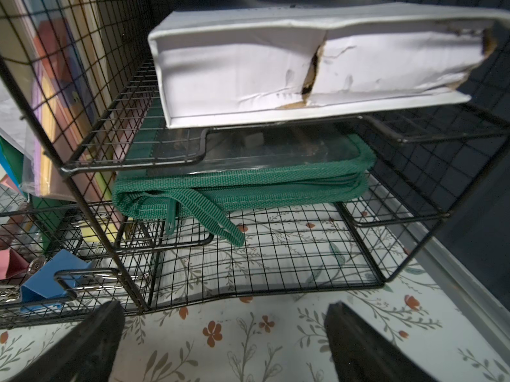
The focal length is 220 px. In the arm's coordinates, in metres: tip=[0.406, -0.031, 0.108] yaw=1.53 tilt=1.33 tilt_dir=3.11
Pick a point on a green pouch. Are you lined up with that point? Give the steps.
Green pouch: pixel (244, 187)
Spot straight below the gripper: (233, 374)
Gap right in the picture ≈ 0.011 m
Gap up in the picture ≈ 0.071 m
Picture right, in the arm's axes = (cos(yaw), sin(yaw)) = (cos(1.53), sin(1.53)) = (0.041, 0.999)
Picture up, in the arm's axes = (-sin(yaw), cos(yaw)) = (-0.999, 0.041)
Move = gap right * picture right + gap up * picture up = 0.011 * (0.041, 0.999) + 0.071 * (-0.999, 0.041) = (-0.070, 0.014) m
Goal = tip + move = (0.406, -0.031) + (-0.070, 0.014) = (0.336, -0.017) m
Distance to move = sqrt((-0.070)^2 + 0.014^2) = 0.071 m
Lined up (within 0.02 m)? 0.071 >= 0.02, so no
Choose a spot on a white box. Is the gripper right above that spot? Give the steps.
White box: pixel (311, 66)
Spot straight below the gripper: (233, 374)
Gap right in the picture ≈ 0.048 m
Gap up in the picture ≈ 0.086 m
Picture right, in the arm's axes = (cos(yaw), sin(yaw)) = (cos(1.53), sin(1.53)) = (0.041, 0.999)
Picture up, in the arm's axes = (-sin(yaw), cos(yaw)) = (-0.999, 0.041)
Move = gap right * picture right + gap up * picture up = 0.048 * (0.041, 0.999) + 0.086 * (-0.999, 0.041) = (-0.084, 0.051) m
Goal = tip + move = (0.406, -0.031) + (-0.084, 0.051) = (0.322, 0.020) m
Distance to move = sqrt((-0.084)^2 + 0.051^2) = 0.098 m
Lined up (within 0.02 m)? 0.098 >= 0.02, so no
